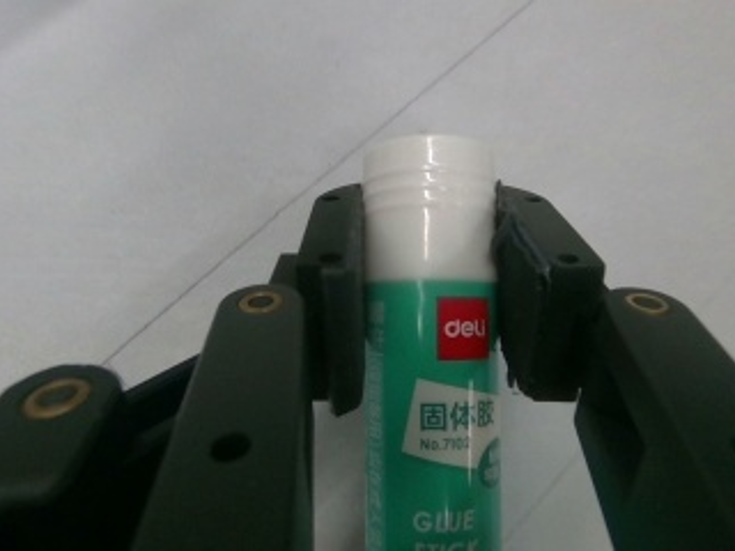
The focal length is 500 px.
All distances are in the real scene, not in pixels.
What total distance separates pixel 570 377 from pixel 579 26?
10.6 centimetres

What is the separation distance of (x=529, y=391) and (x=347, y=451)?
1.87 inches

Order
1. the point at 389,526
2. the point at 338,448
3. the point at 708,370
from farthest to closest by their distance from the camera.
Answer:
the point at 338,448
the point at 389,526
the point at 708,370

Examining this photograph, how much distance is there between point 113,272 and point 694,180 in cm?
15.1

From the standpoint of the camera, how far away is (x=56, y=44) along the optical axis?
0.131m

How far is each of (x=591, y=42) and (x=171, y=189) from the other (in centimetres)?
12.0

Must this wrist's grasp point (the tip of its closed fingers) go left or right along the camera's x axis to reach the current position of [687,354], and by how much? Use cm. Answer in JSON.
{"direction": "right", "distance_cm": 3.3}

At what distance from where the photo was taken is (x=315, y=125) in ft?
0.422

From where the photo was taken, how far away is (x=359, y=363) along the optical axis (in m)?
0.086

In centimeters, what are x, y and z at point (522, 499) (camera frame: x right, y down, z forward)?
(3.6, 5.1, 11.2)

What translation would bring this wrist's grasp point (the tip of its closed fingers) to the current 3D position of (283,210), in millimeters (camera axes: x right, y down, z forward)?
(-31, -11, 17)

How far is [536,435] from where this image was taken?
115 millimetres

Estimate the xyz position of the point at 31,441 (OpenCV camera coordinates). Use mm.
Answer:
(-36, 18, 55)

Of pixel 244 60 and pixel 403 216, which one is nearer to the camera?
pixel 403 216

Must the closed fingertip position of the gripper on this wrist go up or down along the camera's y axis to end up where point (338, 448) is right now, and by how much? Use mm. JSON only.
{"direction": "down", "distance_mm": 44}

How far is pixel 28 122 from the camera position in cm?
12.7

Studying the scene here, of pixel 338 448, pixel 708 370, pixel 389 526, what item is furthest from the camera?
pixel 338 448

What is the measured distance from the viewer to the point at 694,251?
0.126 metres

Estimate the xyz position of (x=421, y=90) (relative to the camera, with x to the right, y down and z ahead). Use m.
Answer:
(0.014, -0.049, 0.132)

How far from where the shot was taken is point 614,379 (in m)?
0.071

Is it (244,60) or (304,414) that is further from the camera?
(244,60)

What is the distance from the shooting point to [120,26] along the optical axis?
0.132m

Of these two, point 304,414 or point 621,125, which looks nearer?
point 304,414

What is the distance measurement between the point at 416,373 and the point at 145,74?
0.339 feet

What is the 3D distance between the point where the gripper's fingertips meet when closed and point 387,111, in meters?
0.045

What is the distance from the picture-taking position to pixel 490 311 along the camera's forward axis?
0.093m

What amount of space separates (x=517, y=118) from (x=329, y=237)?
7.2cm
